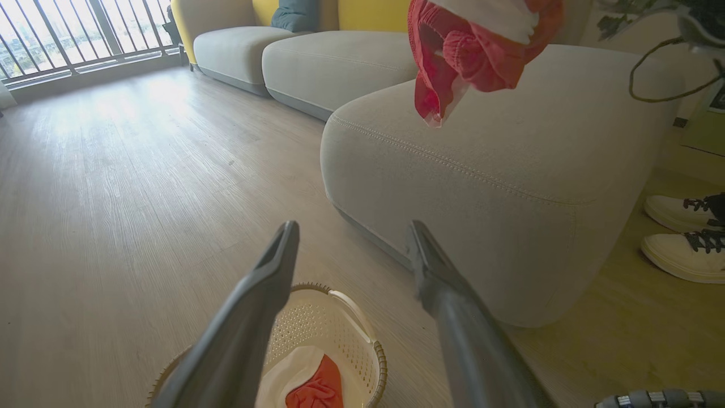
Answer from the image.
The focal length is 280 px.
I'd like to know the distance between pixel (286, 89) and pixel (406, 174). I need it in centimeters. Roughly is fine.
122
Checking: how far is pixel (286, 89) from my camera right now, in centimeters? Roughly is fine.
147
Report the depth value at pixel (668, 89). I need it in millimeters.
631
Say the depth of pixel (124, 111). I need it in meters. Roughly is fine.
1.79
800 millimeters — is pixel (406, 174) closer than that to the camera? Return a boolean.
true
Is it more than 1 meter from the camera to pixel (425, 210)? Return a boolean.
false
